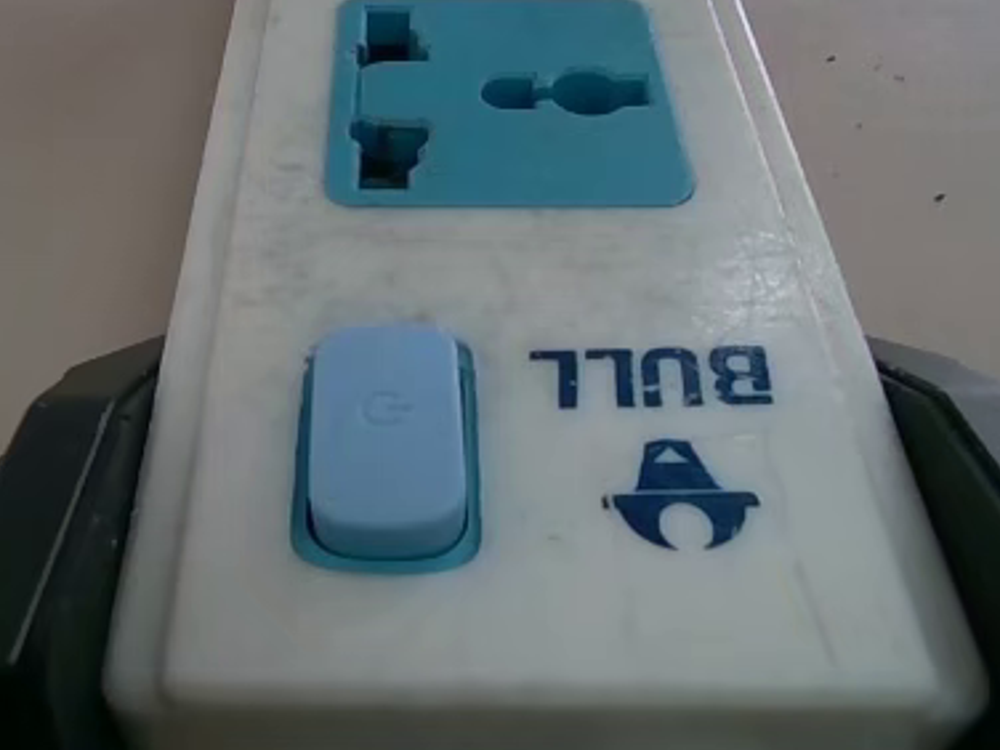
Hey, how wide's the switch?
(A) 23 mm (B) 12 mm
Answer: B
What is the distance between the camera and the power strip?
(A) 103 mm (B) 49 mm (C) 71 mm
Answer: C
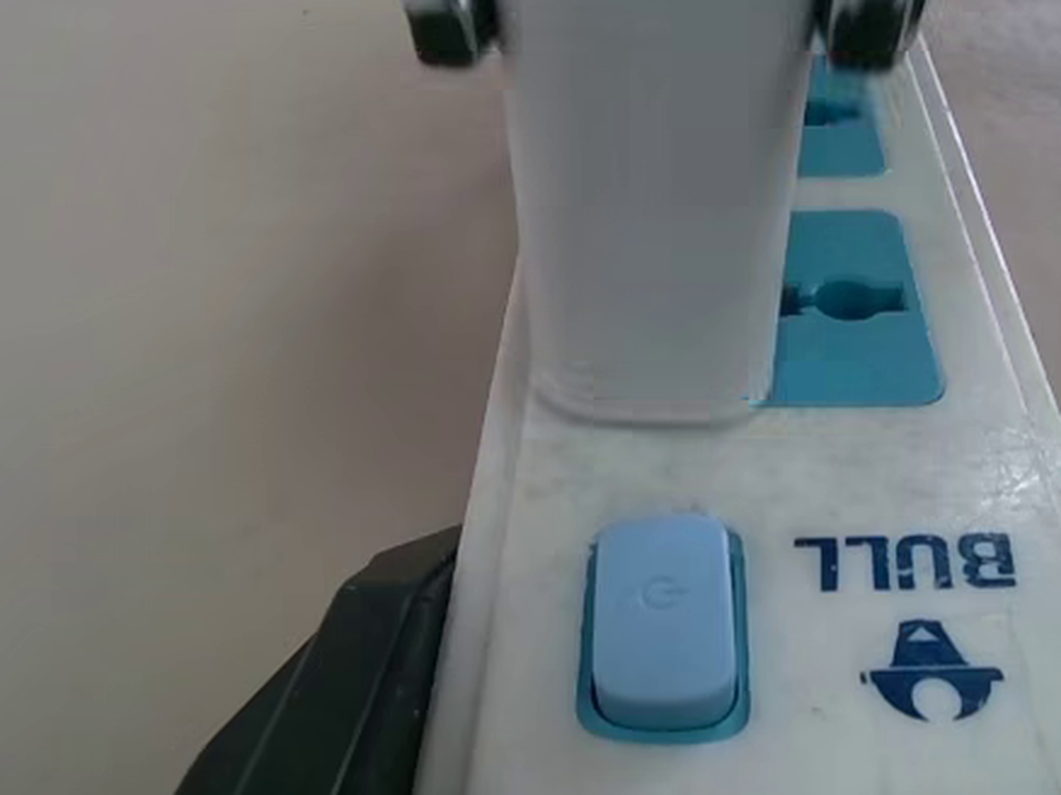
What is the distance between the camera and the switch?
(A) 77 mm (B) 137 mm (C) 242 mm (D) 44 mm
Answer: A
